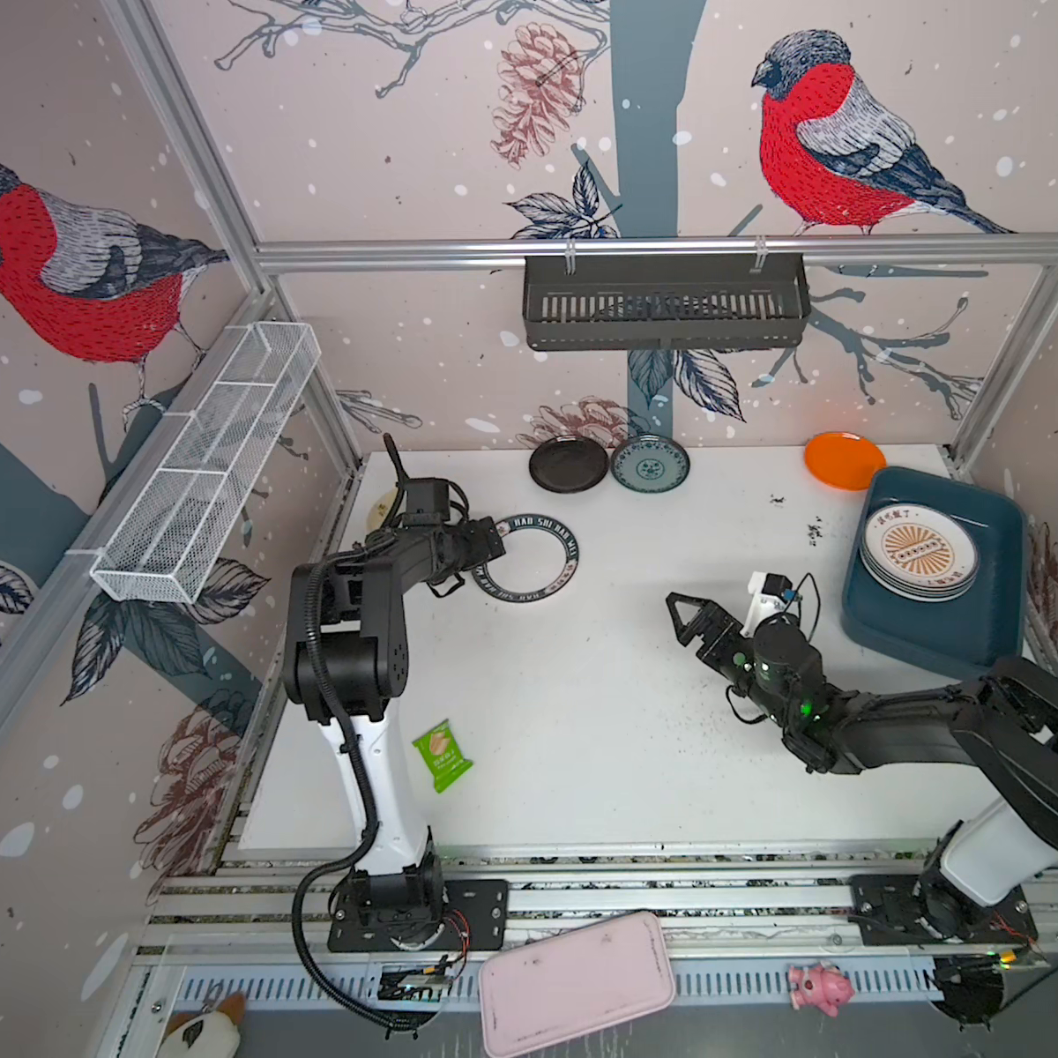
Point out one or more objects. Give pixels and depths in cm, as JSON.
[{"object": "small green patterned plate", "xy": [644, 462], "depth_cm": 121.1}, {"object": "black round plate", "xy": [567, 466], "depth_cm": 130.8}, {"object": "white wire mesh shelf", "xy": [160, 551], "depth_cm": 70.6}, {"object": "orange plastic plate", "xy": [849, 462], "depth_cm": 120.5}, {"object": "green snack packet", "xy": [438, 746], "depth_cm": 86.1}]
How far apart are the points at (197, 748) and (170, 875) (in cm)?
14.5
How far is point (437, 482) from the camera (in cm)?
88.0
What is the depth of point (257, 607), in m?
0.97
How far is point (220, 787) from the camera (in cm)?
88.3
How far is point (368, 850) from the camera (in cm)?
61.8
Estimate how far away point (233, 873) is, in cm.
80.3
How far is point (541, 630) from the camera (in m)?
1.00
